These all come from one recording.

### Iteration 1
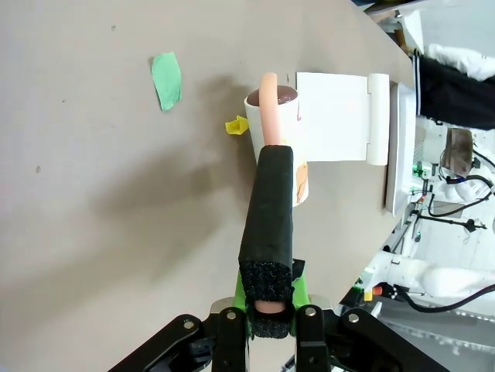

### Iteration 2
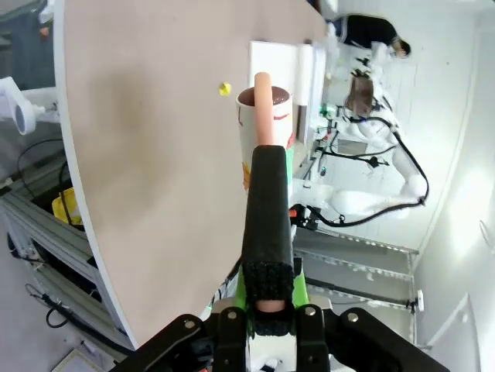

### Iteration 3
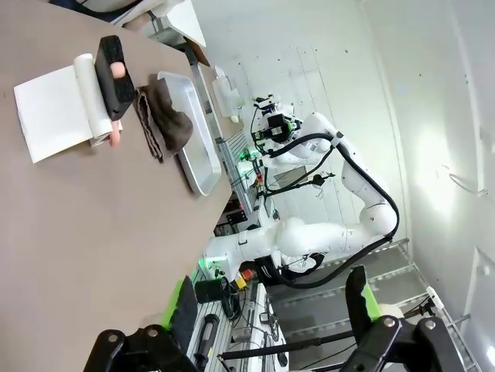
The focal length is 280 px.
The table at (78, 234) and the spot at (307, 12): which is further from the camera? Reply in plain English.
Looks like the spot at (307, 12).

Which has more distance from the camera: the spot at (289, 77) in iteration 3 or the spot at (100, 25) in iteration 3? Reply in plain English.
The spot at (289, 77) in iteration 3 is the farther one.

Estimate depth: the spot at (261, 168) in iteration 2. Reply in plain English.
The depth is 135 mm.

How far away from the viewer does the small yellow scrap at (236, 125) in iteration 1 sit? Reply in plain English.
I'd say 231 mm.

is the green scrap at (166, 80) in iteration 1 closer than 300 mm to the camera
yes

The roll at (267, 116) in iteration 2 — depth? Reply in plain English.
Estimated at 152 mm.

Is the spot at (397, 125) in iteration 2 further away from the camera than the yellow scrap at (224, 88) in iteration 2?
yes

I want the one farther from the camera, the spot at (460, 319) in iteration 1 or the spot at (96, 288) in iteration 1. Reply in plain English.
My answer is the spot at (460, 319) in iteration 1.

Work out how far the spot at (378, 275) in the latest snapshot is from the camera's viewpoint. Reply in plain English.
That's 3618 mm.

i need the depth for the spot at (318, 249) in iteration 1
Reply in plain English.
411 mm, roughly.

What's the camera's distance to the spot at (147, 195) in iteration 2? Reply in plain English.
Close to 272 mm.

